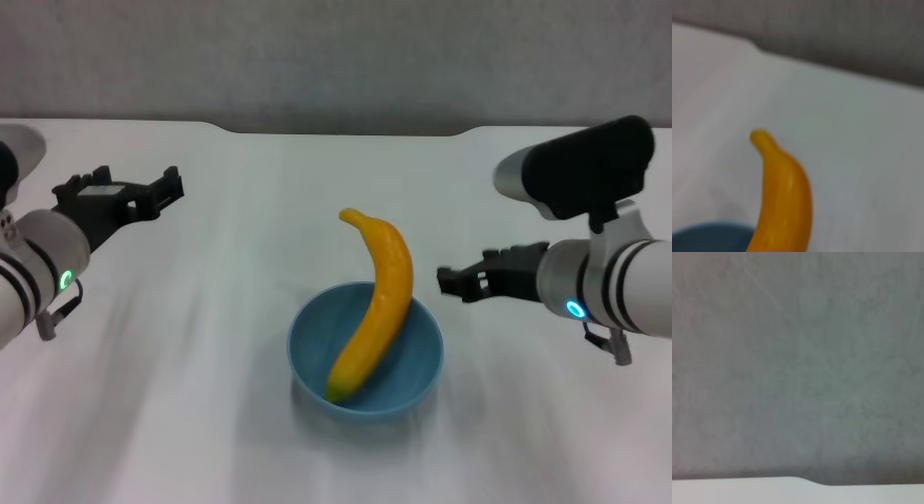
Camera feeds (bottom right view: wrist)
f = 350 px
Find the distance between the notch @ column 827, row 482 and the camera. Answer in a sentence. The notch @ column 827, row 482 appears at a camera distance of 22 in.
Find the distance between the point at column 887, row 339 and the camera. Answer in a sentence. The point at column 887, row 339 appears at a camera distance of 19 in.
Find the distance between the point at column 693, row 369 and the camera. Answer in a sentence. The point at column 693, row 369 appears at a camera distance of 19 in.
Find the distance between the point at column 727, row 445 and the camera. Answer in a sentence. The point at column 727, row 445 appears at a camera distance of 21 in.
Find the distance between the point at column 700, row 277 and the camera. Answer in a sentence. The point at column 700, row 277 appears at a camera distance of 17 in.
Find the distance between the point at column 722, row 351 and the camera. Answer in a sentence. The point at column 722, row 351 appears at a camera distance of 19 in.
